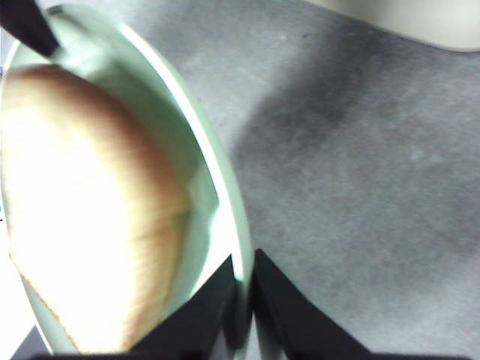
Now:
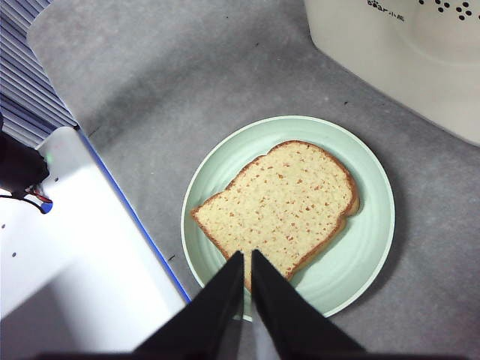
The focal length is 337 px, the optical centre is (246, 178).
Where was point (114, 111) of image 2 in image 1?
hidden
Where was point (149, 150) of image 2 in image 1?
hidden
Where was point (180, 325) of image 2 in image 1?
on the gripper
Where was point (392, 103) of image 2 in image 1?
[357, 23]
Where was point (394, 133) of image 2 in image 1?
[363, 58]
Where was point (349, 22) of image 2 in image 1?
out of view
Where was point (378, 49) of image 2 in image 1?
out of view
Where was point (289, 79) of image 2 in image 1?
[241, 24]
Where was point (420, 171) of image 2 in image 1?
[398, 98]
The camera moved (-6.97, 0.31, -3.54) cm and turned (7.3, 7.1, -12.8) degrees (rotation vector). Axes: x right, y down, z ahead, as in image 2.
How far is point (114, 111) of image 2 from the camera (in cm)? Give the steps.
In image 1: hidden, so can't triangulate
Estimated depth ≈ 47.0 cm
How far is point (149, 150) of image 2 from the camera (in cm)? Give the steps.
In image 1: hidden, so can't triangulate
Estimated depth ≈ 42.5 cm
